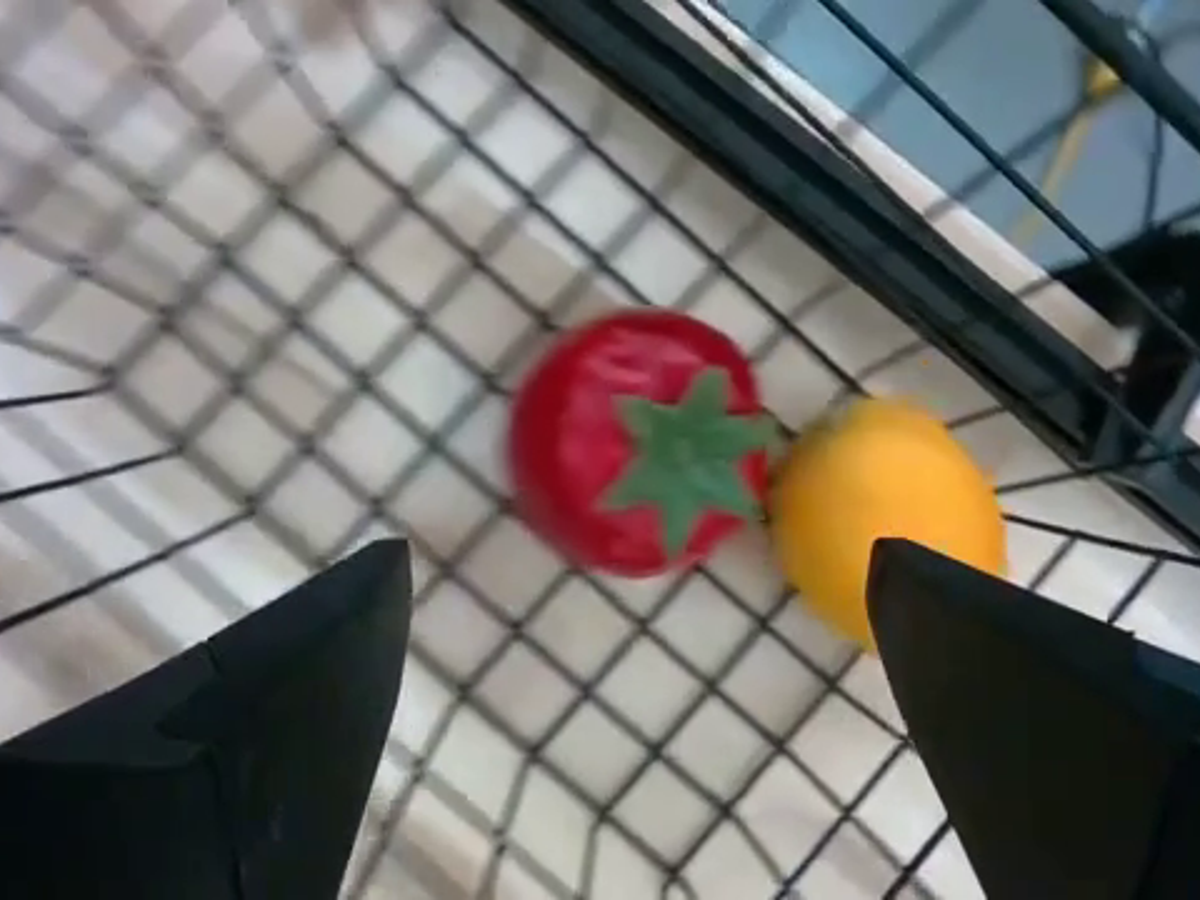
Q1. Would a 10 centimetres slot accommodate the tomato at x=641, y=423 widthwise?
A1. Yes.

